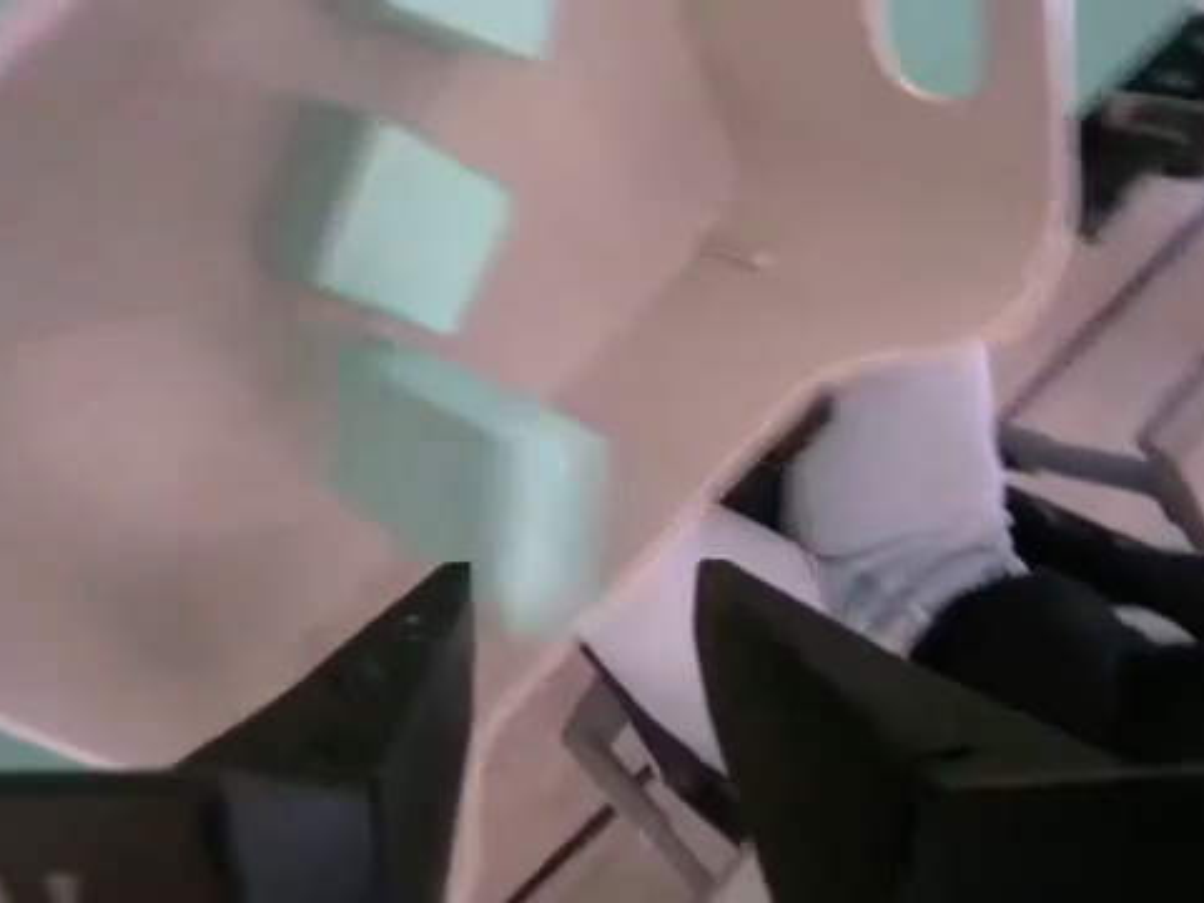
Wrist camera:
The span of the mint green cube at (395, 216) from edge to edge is 0.04 m.
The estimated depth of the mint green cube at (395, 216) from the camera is 0.15 m.
